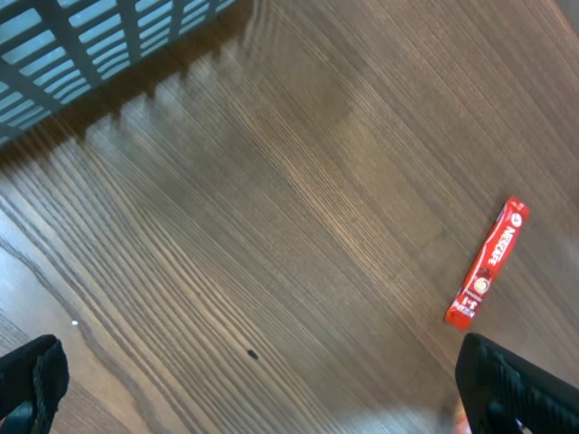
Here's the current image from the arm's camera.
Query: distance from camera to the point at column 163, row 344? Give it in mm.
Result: About 361 mm.
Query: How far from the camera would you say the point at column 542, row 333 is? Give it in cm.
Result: About 47.6 cm.
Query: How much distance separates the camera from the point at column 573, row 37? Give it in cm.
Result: About 48.3 cm.
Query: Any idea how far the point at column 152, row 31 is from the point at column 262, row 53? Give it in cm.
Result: About 13.7 cm.
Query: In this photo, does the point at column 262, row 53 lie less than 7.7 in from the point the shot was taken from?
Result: No.
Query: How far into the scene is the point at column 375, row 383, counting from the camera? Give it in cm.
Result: About 42.0 cm.
